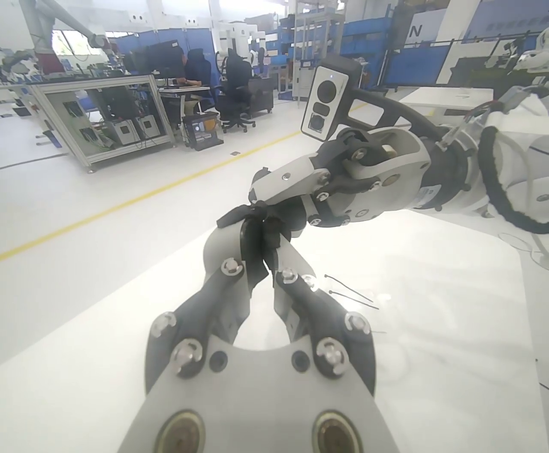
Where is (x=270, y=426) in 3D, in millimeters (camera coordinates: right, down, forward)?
(2, 52, 50)

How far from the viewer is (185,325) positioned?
7.0 cm

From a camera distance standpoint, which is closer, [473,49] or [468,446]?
[468,446]

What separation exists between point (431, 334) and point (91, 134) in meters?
3.423

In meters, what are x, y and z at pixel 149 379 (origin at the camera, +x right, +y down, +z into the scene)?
(-0.036, 0.048, 0.060)

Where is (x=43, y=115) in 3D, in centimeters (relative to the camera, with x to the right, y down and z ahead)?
(-253.2, -125.7, 219.1)

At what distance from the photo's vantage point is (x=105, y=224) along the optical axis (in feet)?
5.350

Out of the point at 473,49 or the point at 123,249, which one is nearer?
the point at 123,249

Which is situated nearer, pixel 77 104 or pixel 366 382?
pixel 366 382

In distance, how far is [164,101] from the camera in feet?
9.141

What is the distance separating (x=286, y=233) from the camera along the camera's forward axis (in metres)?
0.127

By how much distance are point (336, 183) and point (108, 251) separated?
5.677ft

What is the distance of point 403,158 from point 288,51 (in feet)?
21.747

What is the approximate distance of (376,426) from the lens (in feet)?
0.162

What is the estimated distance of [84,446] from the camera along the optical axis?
0.760 feet

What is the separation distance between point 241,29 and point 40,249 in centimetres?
471.1

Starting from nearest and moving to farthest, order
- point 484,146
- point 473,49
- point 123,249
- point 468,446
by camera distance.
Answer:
point 484,146 < point 468,446 < point 123,249 < point 473,49

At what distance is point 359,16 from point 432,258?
22.422ft

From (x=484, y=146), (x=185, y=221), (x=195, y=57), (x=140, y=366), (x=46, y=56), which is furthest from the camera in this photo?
(x=195, y=57)

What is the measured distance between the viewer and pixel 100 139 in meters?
2.441

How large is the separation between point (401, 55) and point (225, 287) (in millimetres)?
7100

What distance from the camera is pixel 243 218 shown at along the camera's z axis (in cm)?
12.3

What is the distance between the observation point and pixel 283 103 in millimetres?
5188
